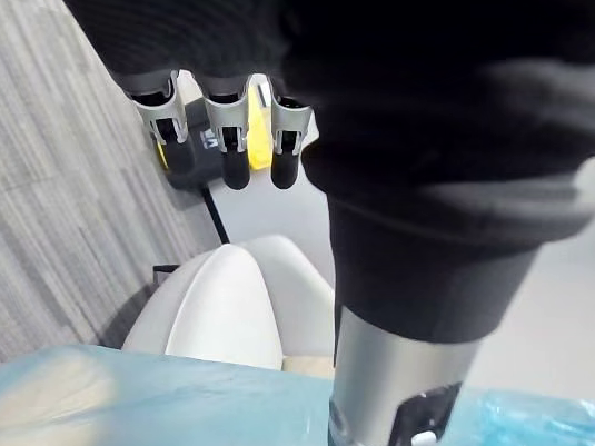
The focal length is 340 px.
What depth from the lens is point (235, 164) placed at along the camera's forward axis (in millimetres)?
172

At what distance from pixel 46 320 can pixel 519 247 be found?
0.964m

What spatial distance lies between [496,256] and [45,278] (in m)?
0.974

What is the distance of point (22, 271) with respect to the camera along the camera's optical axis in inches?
29.68

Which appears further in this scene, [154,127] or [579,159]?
[154,127]

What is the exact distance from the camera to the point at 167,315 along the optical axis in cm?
80.6

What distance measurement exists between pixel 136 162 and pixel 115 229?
304 mm

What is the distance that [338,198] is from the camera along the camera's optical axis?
2.53 inches

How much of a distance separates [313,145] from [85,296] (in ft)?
3.322

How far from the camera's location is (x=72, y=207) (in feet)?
3.047

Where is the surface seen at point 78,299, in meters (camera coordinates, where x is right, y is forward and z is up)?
(-0.556, 0.869, -0.196)

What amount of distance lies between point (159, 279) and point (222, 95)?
1.203 m

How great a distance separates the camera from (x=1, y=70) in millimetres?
831

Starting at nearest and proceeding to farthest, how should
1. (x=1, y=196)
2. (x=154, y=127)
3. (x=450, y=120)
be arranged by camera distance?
(x=450, y=120)
(x=154, y=127)
(x=1, y=196)

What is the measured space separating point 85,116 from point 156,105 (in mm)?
1145

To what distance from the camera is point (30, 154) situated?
84.8 cm

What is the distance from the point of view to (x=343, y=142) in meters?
0.063

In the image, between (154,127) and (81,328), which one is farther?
(81,328)

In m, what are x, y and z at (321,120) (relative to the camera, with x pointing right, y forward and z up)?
(0.005, 0.065, 0.019)

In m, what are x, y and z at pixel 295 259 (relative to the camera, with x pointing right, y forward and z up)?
(-0.005, 1.158, -0.127)

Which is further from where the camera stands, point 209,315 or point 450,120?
point 209,315

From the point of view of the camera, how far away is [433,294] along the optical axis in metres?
0.064

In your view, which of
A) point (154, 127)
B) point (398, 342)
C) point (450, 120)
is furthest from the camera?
point (154, 127)
